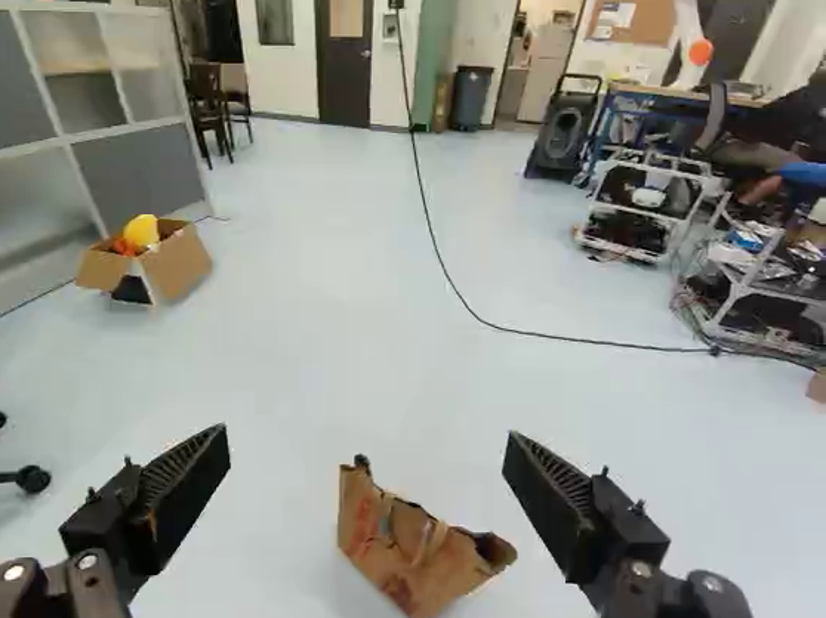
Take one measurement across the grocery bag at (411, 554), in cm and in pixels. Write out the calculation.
Real size: about 32.4 cm
Endpoints: (338, 511), (473, 591)
Apparent size = sqrt((473 - 338)^2 + (591 - 511)^2) = 157 px
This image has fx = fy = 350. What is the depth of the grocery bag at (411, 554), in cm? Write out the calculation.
Distance = focal length * real size / apparent size = 350 * 32.4 / 157 = 72.2 cm
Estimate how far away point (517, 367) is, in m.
1.488
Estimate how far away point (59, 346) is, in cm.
149.5
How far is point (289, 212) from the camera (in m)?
2.829
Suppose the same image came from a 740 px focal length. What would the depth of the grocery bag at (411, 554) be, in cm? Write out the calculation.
Distance = focal length * real size / apparent size = 740 * 32.4 / 157 = 152.7 cm
